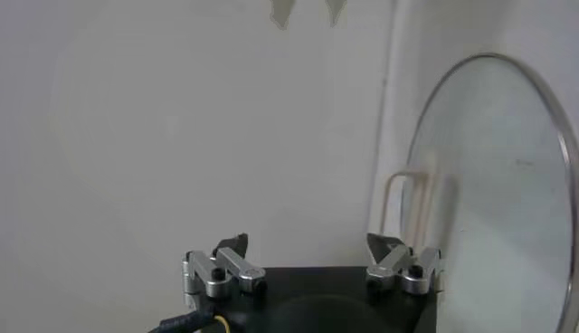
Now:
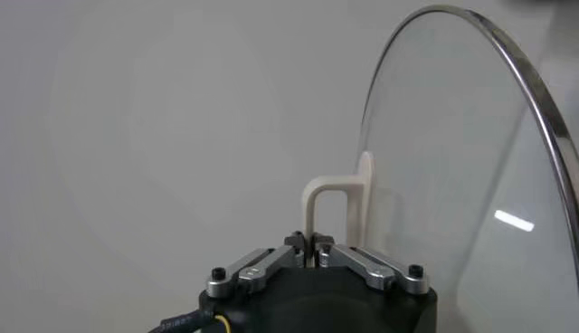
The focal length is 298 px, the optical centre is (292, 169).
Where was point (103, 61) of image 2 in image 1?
[65, 77]
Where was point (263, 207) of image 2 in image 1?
[199, 179]
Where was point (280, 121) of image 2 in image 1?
[201, 107]
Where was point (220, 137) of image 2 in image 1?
[158, 126]
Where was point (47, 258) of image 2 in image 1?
[37, 242]
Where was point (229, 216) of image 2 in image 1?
[174, 189]
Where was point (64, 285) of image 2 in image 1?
[53, 264]
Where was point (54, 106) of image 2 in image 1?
[32, 116]
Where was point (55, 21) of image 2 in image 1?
[26, 51]
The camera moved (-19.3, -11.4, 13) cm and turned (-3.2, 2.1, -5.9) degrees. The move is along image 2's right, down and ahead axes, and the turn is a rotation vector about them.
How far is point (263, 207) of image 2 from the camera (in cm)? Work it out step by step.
Match in image 1: (199, 179)
Lens distortion: small
With the camera's turn undone = (199, 179) rotated by (3.2, -2.1, 5.9) degrees = (187, 152)
Shift in x = 187 − 263 = -76 px
Pixels from centre = 187 − 292 = -105 px
Depth = (focal length × move right − pixels from centre × move ahead) ÷ shift = (298 × (-19.3) − (-105) × 13) ÷ (-76) = (-5751.4 − (-1365)) ÷ (-76) = -4386.4 ÷ (-76) = 57.7 cm
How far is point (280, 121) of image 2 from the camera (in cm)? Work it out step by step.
Match in image 1: (201, 107)
Lens distortion: small
With the camera's turn undone = (201, 107) rotated by (3.2, -2.1, 5.9) degrees = (195, 79)
Shift in x = 195 − 280 = -85 px
Pixels from centre = 195 − 292 = -97 px
Depth = (focal length × move right − pixels from centre × move ahead) ÷ shift = (298 × (-19.3) − (-97) × 13) ÷ (-85) = (-5751.4 − (-1261)) ÷ (-85) = -4490.4 ÷ (-85) = 52.8 cm
